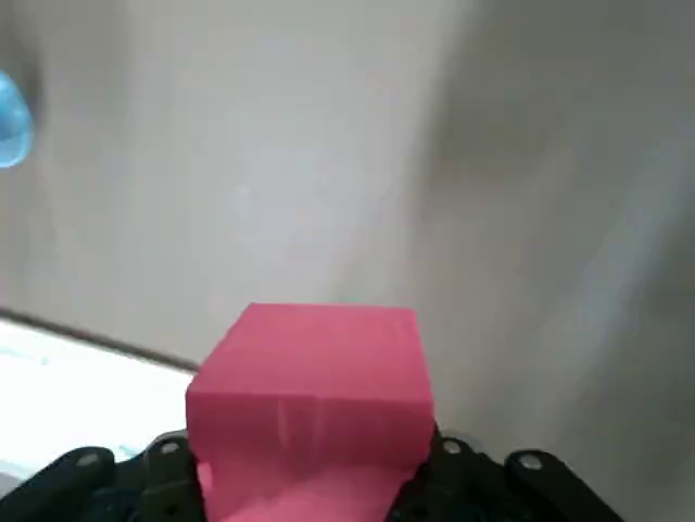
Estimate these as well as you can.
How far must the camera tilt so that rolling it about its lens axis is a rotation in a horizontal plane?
23°
